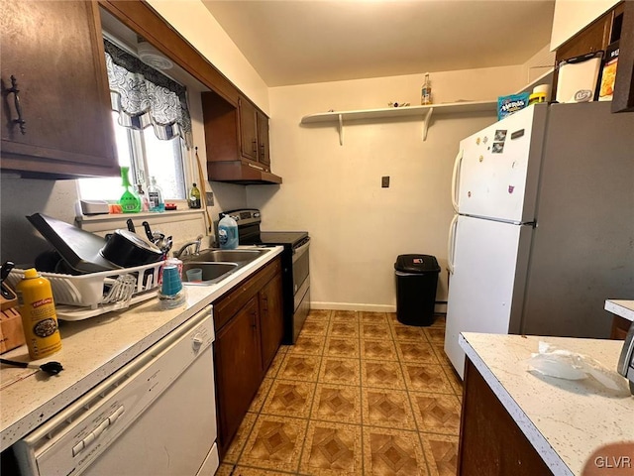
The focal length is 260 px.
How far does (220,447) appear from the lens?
1.23 metres

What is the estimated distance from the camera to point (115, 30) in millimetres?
1235

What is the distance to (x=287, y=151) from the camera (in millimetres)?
2855

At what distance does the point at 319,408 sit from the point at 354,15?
254cm

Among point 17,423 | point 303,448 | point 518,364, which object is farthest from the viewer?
point 303,448

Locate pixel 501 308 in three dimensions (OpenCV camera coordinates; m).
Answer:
(0.98, 0.38, 1.38)

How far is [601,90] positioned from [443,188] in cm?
144

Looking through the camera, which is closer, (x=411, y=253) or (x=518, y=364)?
(x=518, y=364)

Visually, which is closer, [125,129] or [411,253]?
[125,129]

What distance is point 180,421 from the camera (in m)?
0.93

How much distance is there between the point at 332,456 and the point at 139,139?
81.8 inches

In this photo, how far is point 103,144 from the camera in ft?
3.12

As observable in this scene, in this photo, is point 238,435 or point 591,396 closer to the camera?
point 591,396

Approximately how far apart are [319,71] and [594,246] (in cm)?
241

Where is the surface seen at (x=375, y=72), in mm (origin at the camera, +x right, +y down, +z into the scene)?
(567, -1585, 2508)

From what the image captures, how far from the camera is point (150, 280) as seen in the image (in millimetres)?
998

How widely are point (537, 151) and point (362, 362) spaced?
1761 mm

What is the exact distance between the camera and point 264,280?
5.79 ft

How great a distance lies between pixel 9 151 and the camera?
689 millimetres

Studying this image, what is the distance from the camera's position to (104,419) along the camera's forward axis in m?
0.63

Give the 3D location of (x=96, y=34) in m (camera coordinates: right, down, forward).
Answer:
(-0.79, -0.73, 0.93)

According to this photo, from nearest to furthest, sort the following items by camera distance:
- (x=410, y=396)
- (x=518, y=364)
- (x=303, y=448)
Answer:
(x=518, y=364), (x=303, y=448), (x=410, y=396)

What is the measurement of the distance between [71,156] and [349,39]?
199 cm
